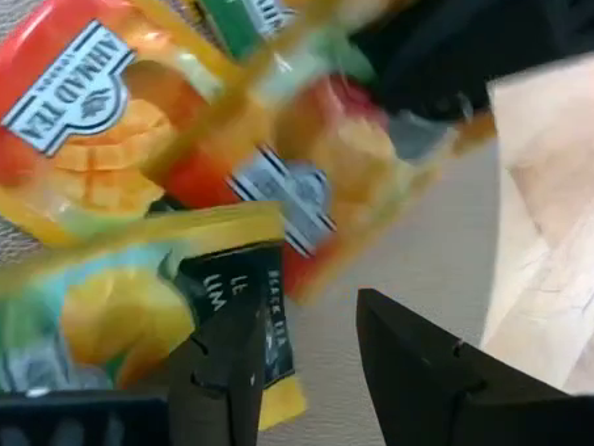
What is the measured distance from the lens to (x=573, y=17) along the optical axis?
0.09 m

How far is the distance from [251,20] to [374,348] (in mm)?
90

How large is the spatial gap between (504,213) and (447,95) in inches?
3.61

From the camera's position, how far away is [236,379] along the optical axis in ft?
0.22

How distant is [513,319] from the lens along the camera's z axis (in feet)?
0.56

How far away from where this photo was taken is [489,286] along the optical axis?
164mm

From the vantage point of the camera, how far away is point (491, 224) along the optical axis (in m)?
0.17

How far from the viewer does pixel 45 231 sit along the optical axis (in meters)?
0.09

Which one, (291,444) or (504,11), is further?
(291,444)

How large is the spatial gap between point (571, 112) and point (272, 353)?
7.23 inches

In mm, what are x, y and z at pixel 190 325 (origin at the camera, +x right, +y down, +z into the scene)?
(-24, 23, 94)

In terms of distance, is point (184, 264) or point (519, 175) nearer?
point (184, 264)

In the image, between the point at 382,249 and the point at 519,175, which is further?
the point at 519,175

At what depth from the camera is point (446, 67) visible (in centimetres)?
9.3

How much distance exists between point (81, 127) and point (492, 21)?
0.09 metres

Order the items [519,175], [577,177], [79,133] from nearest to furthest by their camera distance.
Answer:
[79,133], [519,175], [577,177]

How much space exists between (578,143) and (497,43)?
0.481ft

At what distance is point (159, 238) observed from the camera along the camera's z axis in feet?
0.30

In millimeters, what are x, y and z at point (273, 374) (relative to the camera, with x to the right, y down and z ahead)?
(-6, 40, 112)

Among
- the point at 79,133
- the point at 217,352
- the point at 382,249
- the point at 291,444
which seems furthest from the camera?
the point at 382,249

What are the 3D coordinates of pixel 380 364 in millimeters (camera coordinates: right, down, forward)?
(17, 30, 89)

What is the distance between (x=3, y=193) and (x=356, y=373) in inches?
4.12

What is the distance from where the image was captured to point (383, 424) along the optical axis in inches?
3.51
